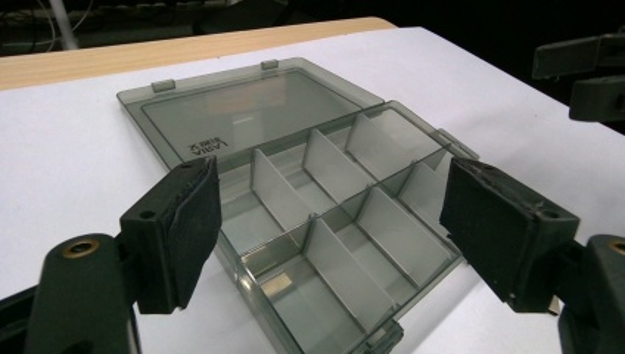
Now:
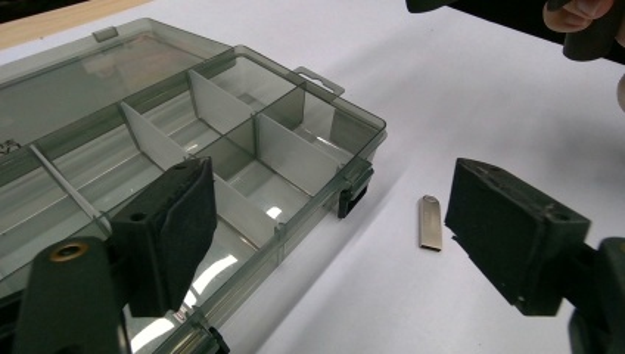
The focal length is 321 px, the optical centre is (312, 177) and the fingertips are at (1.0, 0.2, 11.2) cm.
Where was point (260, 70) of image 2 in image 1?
[407, 124]
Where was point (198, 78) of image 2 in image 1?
[366, 122]
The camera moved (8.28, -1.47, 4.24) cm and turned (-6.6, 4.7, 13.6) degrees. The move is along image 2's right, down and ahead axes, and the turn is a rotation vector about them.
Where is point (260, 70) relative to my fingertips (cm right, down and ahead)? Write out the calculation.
In image 1: (407, 124)
Lens distortion: small
Corrected for the turn = (407, 124) rotated by (6.6, -4.7, -13.6) degrees = (362, 69)
Parallax in x = 362 - 260 = 102 px
Pixels from centre = 362 - 312 = 50 px
Depth = (focal length * move right - pixels from centre * move ahead) / parallax = (321 * 8.28 - 50 * 4.24) / 102 = (2657.88 - 212) / 102 = 2445.88 / 102 = 24.0 cm
Right of the camera = (x - centre x) * depth / focal length = (260 - 312) * 24.0 / 321 = -3.9 cm
Down from the camera = (y - centre y) * depth / focal length = (70 - 177) * 24.0 / 321 = -8.0 cm
Offset = (right, down, depth) - fingertips = (-3.9, -8.0, 24.0) - (1.0, 0.2, 11.2) = (-4.9, -8.2, 12.8) cm
Between the fingers? no
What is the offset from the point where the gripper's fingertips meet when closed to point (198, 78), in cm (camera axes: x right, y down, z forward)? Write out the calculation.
In image 1: (366, 122)
Lens distortion: small
Corrected for the turn = (366, 122) rotated by (6.6, -4.7, -13.6) degrees = (322, 76)
Parallax in x = 322 - 198 = 124 px
Pixels from centre = 322 - 312 = 10 px
Depth = (focal length * move right - pixels from centre * move ahead) / parallax = (321 * 8.28 - 10 * 4.24) / 124 = (2657.88 - 42.4) / 124 = 2615.48 / 124 = 21.1 cm
Right of the camera = (x - centre x) * depth / focal length = (198 - 312) * 21.1 / 321 = -7.5 cm
Down from the camera = (y - centre y) * depth / focal length = (78 - 177) * 21.1 / 321 = -6.5 cm
Offset = (right, down, depth) - fingertips = (-7.5, -6.5, 21.1) - (1.0, 0.2, 11.2) = (-8.5, -6.7, 9.9) cm
Between the fingers? no
